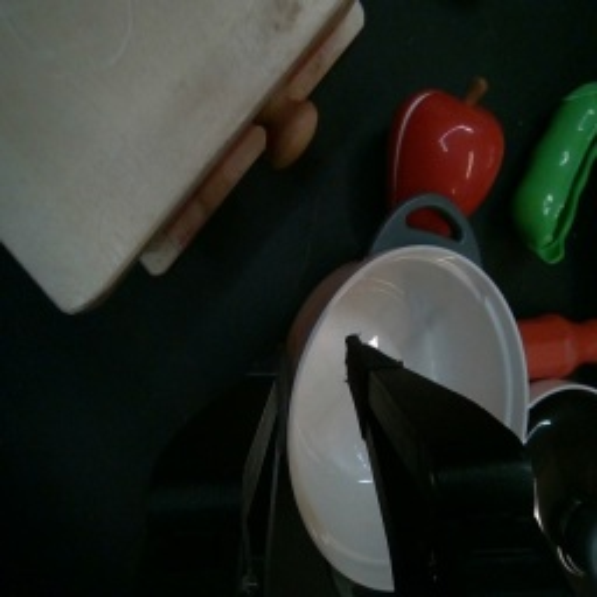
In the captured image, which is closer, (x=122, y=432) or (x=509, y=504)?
(x=509, y=504)

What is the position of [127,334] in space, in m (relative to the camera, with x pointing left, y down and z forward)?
(0.084, 0.012, 0.177)

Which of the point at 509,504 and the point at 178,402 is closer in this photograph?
the point at 509,504

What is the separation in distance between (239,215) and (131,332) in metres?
0.07

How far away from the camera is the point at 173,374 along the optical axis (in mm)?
183

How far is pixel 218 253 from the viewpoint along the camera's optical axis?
0.598 ft

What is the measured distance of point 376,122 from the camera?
19.1 cm

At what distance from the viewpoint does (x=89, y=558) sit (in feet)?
0.59

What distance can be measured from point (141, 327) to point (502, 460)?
159 mm

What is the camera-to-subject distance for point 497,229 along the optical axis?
0.21 m

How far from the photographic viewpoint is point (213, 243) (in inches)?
7.13

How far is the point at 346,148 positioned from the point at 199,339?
105 mm

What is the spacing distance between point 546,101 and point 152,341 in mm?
240

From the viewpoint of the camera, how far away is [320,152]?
187mm

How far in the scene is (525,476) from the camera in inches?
2.81

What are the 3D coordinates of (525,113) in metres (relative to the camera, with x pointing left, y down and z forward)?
(-0.130, -0.081, 0.208)

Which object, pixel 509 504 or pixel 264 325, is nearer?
pixel 509 504
